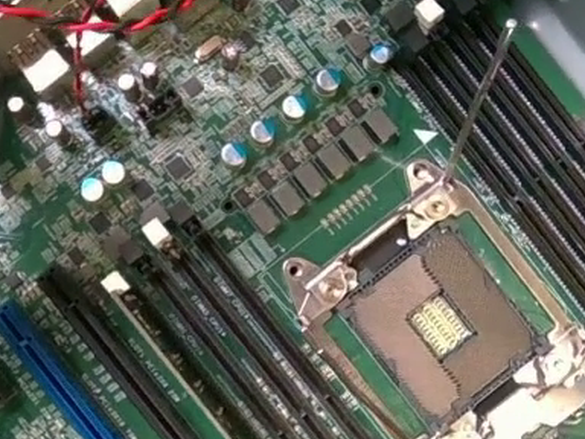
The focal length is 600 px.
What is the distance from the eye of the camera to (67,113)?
0.679 ft

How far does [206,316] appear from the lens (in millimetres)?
207

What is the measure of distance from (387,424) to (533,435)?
0.179ft

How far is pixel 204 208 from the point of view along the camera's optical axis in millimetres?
211

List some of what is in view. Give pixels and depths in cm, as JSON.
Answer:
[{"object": "open CPU socket", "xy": [445, 326], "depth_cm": 21.7}]

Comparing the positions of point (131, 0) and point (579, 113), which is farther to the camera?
point (579, 113)

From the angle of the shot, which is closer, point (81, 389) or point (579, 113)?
point (81, 389)

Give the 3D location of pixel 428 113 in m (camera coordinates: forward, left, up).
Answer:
(0.223, -0.048, 0.037)

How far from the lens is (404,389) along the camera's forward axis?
0.694ft

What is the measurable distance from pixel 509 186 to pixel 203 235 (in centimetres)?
10.9

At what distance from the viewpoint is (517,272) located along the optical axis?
0.221m

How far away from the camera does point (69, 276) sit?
0.202m

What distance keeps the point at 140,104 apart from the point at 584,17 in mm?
151

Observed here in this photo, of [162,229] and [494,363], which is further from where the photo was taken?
[494,363]

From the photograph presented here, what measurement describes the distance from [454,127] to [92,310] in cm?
14.0

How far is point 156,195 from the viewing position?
0.686 ft

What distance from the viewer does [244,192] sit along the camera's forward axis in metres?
0.212

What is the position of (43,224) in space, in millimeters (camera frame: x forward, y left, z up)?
(204, 88, -2)
